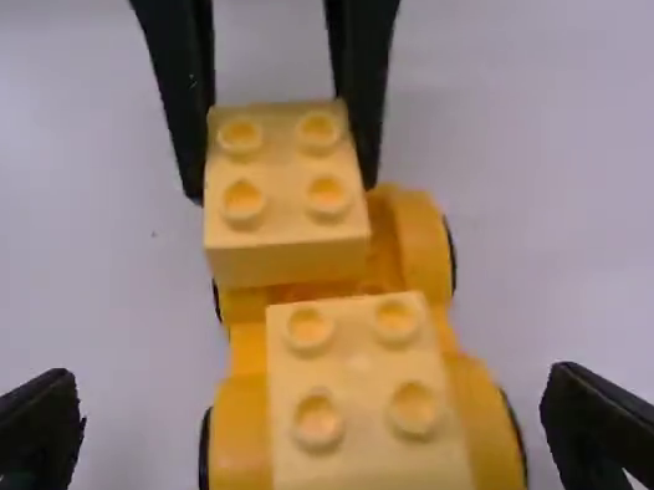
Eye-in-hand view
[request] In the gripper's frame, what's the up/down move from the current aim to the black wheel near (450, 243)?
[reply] Up by 0.010 meters
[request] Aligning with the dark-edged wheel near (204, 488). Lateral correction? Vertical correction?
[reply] Left by 0.021 meters and down by 0.014 meters
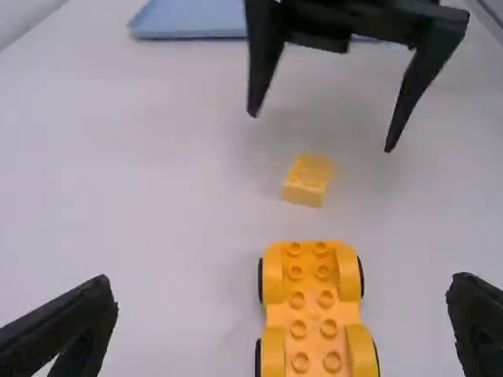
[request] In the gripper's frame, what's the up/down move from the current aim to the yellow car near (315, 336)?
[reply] Down by 0.087 meters
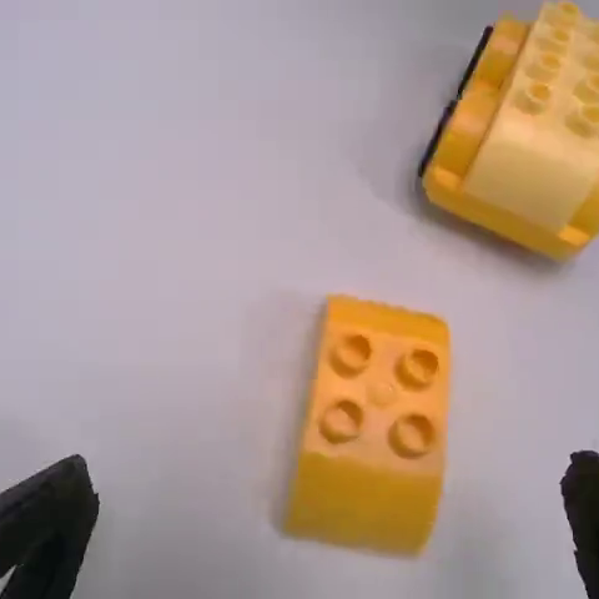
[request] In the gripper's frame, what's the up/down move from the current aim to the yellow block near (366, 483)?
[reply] Down by 0.009 meters
